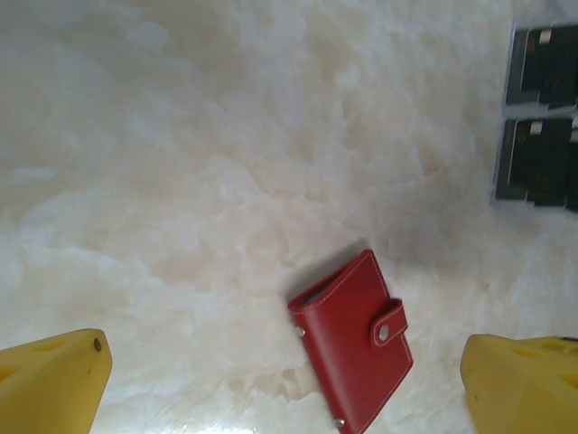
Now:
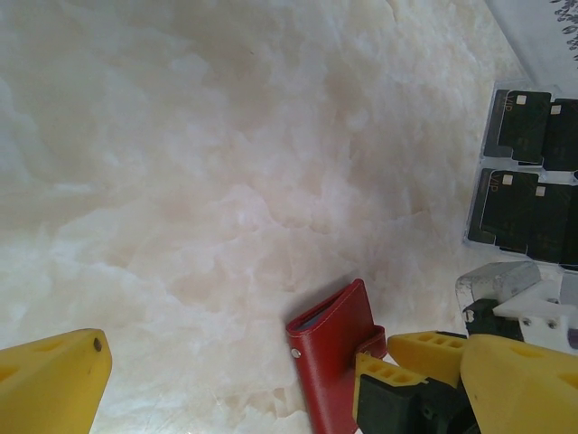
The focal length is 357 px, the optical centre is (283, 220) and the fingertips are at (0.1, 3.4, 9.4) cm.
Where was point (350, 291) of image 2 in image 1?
[357, 264]
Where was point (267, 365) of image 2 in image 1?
[272, 346]
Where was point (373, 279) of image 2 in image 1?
[385, 249]
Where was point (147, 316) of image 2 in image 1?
[131, 300]
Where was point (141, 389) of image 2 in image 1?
[133, 375]
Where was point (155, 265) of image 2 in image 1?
[134, 246]
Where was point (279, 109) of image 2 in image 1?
[255, 73]
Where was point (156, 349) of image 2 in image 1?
[144, 334]
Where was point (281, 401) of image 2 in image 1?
[292, 383]
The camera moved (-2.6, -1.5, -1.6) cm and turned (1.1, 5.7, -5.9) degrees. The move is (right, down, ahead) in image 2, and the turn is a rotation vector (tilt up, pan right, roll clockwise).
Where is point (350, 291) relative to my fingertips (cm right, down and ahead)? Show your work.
Match in image 1: (357, 264)
Lens distortion: small
With the camera's turn undone = (357, 264) rotated by (-1.1, -5.7, 5.9) degrees = (316, 276)
Disparity in x = 316 - 350 = -34 px
Pixels from centre = 316 - 283 = 33 px
Depth = (focal length * move right - pixels from centre * move ahead) / disparity = (357 * (-2.6) - 33 * (-1.6)) / (-34) = (-928.2 - (-52.8)) / (-34) = -875.4 / (-34) = 25.7 cm
Right of the camera = (x - centre x) * depth / focal length = (350 - 283) * 25.7 / 357 = 4.8 cm
Down from the camera = (y - centre y) * depth / focal length = (291 - 220) * 25.7 / 357 = 5.1 cm
From the fingertips = (right, down, depth) - fingertips = (4.8, 5.1, 25.7) - (0.1, 3.4, 9.4) = (4.7, 1.7, 16.3) cm
Between the fingers? no
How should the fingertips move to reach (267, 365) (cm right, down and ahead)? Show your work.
Match in image 1: (272, 346)
Lens distortion: small
With the camera's turn undone = (272, 346) rotated by (-1.1, -5.7, 5.9) degrees = (223, 351)
Disparity in x = 223 - 267 = -44 px
Pixels from centre = 223 - 283 = -60 px
Depth = (focal length * move right - pixels from centre * move ahead) / disparity = (357 * (-2.6) - (-60) * (-1.6)) / (-44) = (-928.2 - 96) / (-44) = -1024.2 / (-44) = 23.3 cm
Right of the camera = (x - centre x) * depth / focal length = (267 - 283) * 23.3 / 357 = -1.0 cm
Down from the camera = (y - centre y) * depth / focal length = (365 - 220) * 23.3 / 357 = 9.5 cm
From the fingertips = (right, down, depth) - fingertips = (-1.0, 9.5, 23.3) - (0.1, 3.4, 9.4) = (-1.1, 6.1, 13.9) cm
Between the fingers? no
